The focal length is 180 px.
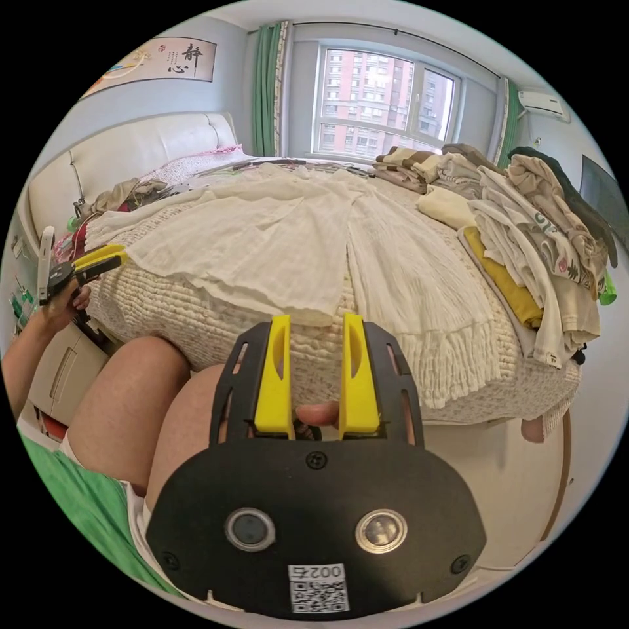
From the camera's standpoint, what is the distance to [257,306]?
22.5 centimetres

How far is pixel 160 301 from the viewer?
24.4cm

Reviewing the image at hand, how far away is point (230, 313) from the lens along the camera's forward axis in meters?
0.231

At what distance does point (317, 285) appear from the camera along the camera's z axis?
236 millimetres

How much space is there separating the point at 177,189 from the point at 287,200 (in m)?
0.707

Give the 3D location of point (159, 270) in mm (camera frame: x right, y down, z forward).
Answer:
(-289, -90, 257)

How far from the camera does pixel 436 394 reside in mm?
168

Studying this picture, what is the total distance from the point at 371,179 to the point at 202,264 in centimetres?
105.8

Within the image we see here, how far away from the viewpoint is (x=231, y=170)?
3.266 feet

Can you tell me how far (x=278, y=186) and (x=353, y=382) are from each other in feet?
1.913

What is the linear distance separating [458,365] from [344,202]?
1.659ft

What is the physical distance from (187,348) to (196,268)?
0.505ft

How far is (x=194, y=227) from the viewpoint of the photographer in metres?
0.327

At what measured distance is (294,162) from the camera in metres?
1.110

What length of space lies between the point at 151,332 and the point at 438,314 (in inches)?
18.97

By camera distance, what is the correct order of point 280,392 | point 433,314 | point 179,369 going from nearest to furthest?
1. point 280,392
2. point 433,314
3. point 179,369

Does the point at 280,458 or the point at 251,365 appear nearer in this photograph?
the point at 280,458

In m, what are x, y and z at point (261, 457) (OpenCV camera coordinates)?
(-0.016, 0.041, 0.044)

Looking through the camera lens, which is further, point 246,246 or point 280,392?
point 246,246

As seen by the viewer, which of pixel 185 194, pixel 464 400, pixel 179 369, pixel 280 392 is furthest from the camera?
pixel 185 194

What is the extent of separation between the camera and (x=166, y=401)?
0.764ft

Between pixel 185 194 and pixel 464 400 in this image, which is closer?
pixel 464 400

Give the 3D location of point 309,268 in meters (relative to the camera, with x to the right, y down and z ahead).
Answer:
(-0.011, -0.071, 0.254)
